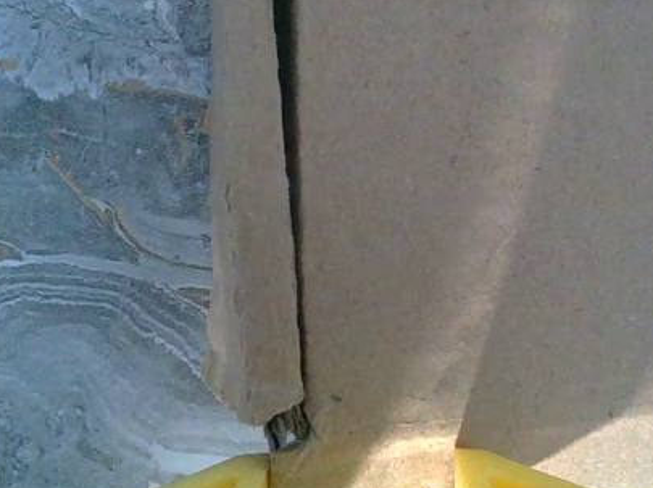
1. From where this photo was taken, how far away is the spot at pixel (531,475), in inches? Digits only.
3.1
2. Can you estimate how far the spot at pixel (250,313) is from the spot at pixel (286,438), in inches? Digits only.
0.7
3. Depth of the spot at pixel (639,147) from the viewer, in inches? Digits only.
3.9
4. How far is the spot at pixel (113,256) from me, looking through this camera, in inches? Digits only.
4.9
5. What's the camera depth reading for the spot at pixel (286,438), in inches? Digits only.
3.4
